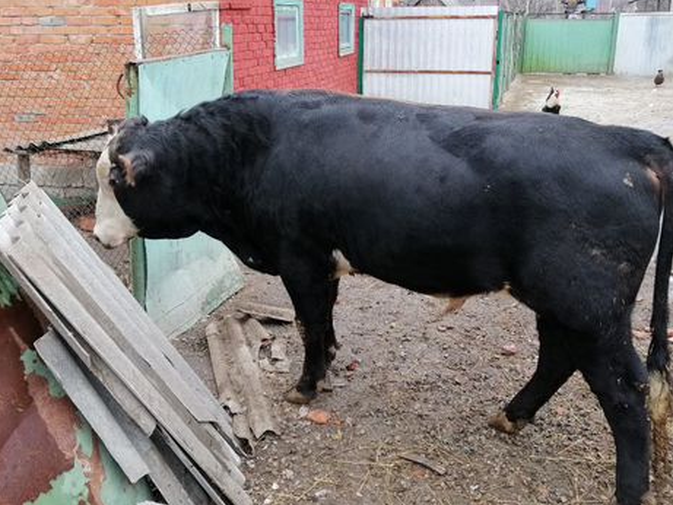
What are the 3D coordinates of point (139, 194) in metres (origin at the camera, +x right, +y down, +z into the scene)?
(-1.07, -0.31, 3.70)

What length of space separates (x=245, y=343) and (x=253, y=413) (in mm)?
815

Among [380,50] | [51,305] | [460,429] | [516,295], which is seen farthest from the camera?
[380,50]

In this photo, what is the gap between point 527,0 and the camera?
5233 cm

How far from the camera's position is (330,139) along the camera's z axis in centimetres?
347

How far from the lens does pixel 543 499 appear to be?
3172 millimetres

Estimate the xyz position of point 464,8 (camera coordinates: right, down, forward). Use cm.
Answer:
(250, -477, 1356)

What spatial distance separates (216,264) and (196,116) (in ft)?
6.13

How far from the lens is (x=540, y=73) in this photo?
26.6 metres

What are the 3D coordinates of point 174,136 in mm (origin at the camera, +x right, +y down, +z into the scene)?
(-875, -625, 3694)

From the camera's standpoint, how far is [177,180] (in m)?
3.73

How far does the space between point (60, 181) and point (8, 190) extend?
102 cm

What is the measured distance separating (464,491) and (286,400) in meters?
1.21

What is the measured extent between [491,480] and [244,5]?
6.12 metres

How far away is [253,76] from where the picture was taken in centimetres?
809

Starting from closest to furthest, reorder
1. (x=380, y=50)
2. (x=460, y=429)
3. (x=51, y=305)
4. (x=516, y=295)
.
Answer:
(x=51, y=305), (x=516, y=295), (x=460, y=429), (x=380, y=50)

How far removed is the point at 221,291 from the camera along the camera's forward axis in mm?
5379

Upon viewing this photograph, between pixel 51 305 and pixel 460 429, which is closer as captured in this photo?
pixel 51 305

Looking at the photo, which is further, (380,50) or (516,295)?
(380,50)

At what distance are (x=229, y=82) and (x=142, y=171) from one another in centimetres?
219

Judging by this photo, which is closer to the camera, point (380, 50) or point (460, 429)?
point (460, 429)

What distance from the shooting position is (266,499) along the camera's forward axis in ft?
10.2

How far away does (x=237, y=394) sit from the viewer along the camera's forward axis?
13.0ft
